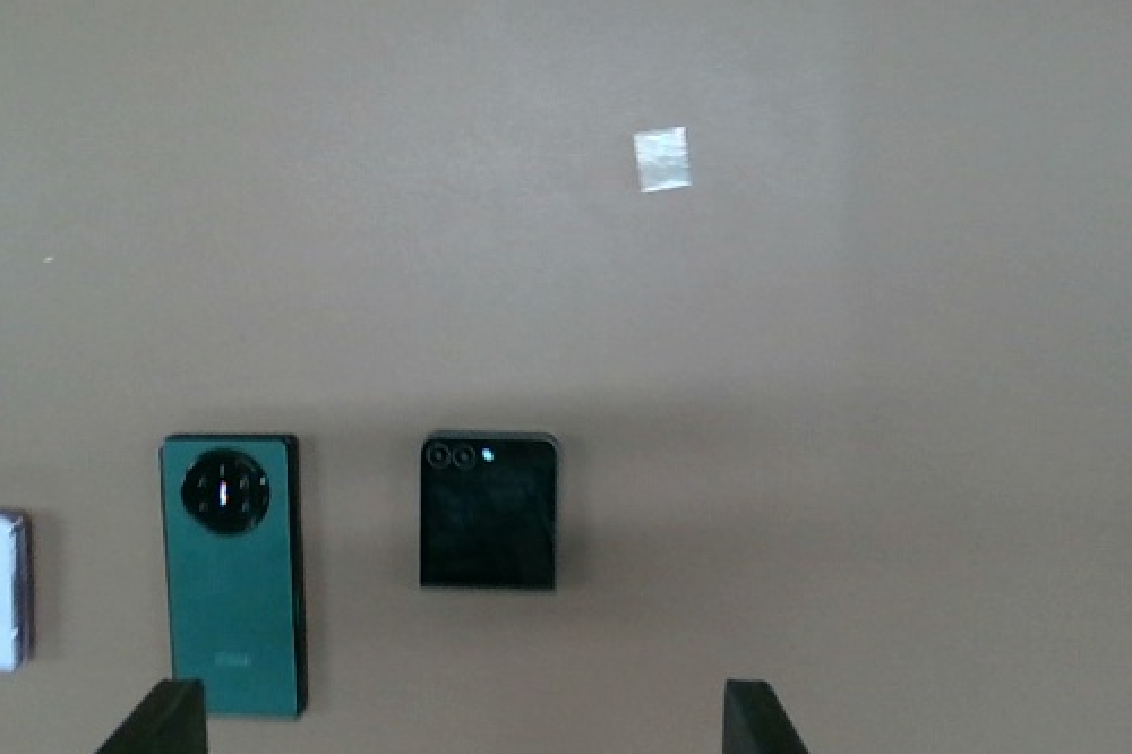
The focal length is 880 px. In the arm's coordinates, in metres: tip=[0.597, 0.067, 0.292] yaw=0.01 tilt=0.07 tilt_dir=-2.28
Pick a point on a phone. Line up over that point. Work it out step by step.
Phone: at (492, 483)
Spot straight below the gripper: (527, 409)
Offset right in the picture ≈ -0.018 m
Offset up in the picture ≈ -0.036 m
Picture right, in the arm's axes = (cos(yaw), sin(yaw)) = (cos(0.01), sin(0.01)) = (1.000, 0.010)
Picture up, in the arm's axes = (-sin(yaw), cos(yaw)) = (-0.010, 1.000)
Move = offset right × picture right + offset up × picture up = -0.018 × (1.000, 0.010) + (-0.036) × (-0.010, 1.000) = (-0.018, -0.036) m
Target = tip + move = (0.597, 0.067) + (-0.018, -0.036) = (0.579, 0.031) m
Length of the move = √((-0.018)² + (-0.036)²) = 0.040 m
Lined up already (within 0.02 m)? 0.040 ≥ 0.02, so no
